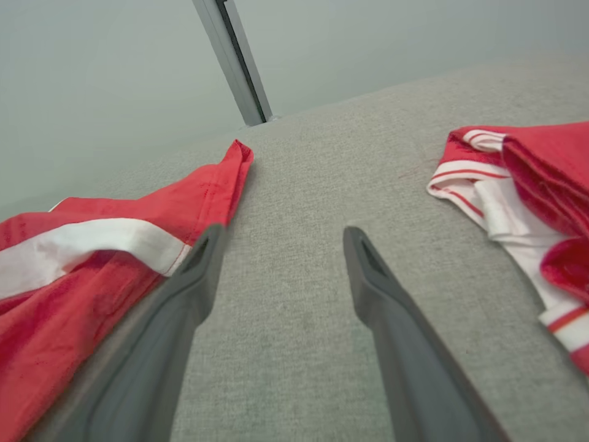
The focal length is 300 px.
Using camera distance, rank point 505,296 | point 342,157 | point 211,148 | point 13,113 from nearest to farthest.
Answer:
point 505,296
point 342,157
point 211,148
point 13,113

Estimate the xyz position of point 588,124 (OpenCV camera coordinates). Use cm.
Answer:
(14.3, -4.7, 14.4)

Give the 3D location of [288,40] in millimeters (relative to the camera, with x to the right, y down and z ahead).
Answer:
(-12, -341, 561)

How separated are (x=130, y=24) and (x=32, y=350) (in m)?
0.597

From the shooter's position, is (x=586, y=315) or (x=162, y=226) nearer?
(x=586, y=315)

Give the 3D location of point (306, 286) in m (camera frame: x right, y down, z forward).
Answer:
(0.006, 0.036, 0.167)

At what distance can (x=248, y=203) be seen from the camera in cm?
23.6

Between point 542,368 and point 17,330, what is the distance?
9.91 inches

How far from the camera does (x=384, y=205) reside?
0.195 metres

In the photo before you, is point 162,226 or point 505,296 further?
point 162,226

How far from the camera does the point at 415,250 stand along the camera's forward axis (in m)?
0.166

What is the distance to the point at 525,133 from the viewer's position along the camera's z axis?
0.146 meters

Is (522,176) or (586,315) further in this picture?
(522,176)

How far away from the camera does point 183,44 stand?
1.838ft

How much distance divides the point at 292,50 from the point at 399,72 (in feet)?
0.716

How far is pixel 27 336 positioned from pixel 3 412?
0.038 metres

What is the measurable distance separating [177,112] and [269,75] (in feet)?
0.702

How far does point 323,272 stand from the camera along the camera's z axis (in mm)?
170

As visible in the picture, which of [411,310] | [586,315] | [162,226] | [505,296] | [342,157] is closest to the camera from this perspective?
[411,310]

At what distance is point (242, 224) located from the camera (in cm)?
21.7

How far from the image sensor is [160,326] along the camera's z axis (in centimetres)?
6.7

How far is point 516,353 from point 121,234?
0.197 metres

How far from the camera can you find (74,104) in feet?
2.030
